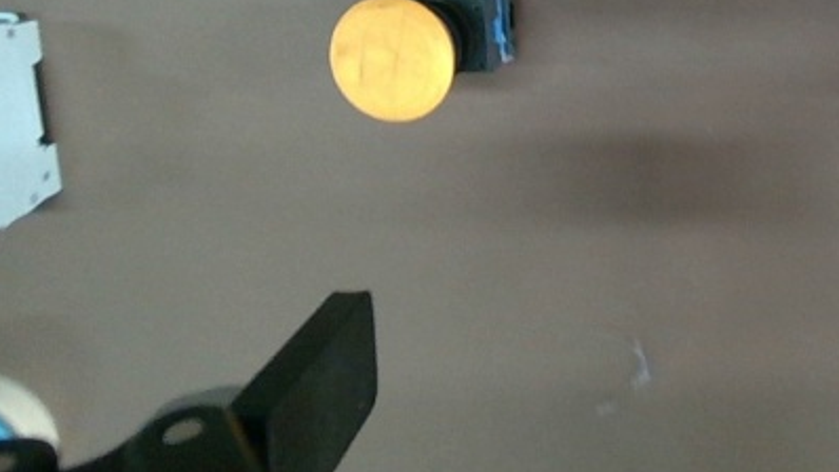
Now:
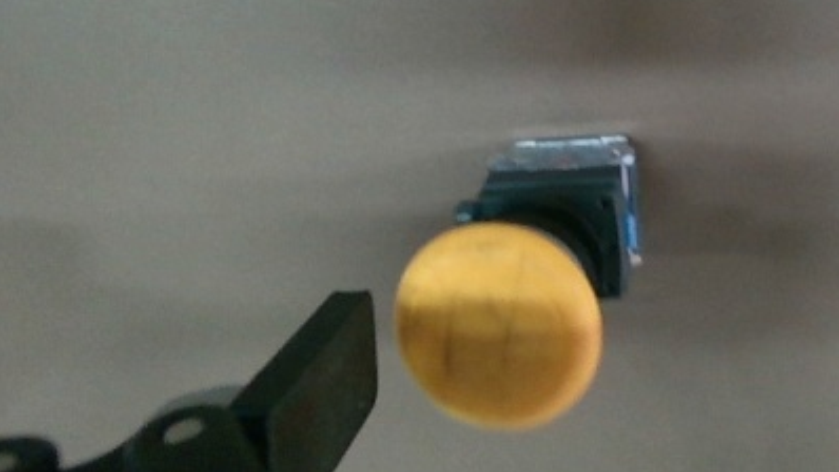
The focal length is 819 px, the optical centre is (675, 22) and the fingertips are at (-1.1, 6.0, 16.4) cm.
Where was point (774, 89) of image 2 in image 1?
out of view
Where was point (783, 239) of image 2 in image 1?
[614, 56]
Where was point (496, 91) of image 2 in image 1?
out of view
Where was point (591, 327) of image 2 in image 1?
[446, 57]
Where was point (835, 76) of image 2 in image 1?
out of view
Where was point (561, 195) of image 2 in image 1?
out of view
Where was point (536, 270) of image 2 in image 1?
[413, 20]
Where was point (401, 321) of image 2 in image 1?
[335, 51]
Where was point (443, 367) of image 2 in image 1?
[359, 79]
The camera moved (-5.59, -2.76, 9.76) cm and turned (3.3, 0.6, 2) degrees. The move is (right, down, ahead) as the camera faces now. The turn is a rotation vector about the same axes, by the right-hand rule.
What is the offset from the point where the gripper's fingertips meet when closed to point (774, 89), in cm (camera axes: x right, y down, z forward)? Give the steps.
Match in image 1: out of view, so can't triangulate
Depth by eye ≈ 22.0 cm
Right of the camera = (x − centre x) × depth / focal length = (774 − 675) × 22.0 / 819 = 2.7 cm
Down from the camera = (y − centre y) × depth / focal length = (89 − 22) × 22.0 / 819 = 1.8 cm
Offset = (right, down, depth) − fingertips = (2.7, 1.8, 22.0) − (-1.1, 6.0, 16.4) = (3.8, -4.2, 5.6) cm
Between the fingers? no
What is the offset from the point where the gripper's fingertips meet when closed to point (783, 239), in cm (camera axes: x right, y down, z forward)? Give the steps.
Match in image 1: (614, 56)
Lens distortion: small
With the camera's turn undone = (614, 56) rotated by (-3.3, -0.6, -2) degrees = (607, 106)
Shift in x = 607 − 783 = -176 px
Pixels from centre = 607 − 675 = -68 px
Depth = (focal length × move right − pixels from centre × move ahead) / shift = (819 × (-5.59) − (-68) × 9.76) / (-176) = (-4578.21 − (-663.68)) / (-176) = -3914.53 / (-176) = 22.2 cm
Right of the camera = (x − centre x) × depth / focal length = (783 − 675) × 22.2 / 819 = 2.9 cm
Down from the camera = (y − centre y) × depth / focal length = (239 − 22) × 22.2 / 819 = 5.9 cm
Offset = (right, down, depth) − fingertips = (2.9, 5.9, 22.2) − (-1.1, 6.0, 16.4) = (4.0, -0.1, 5.8) cm
Between the fingers? no
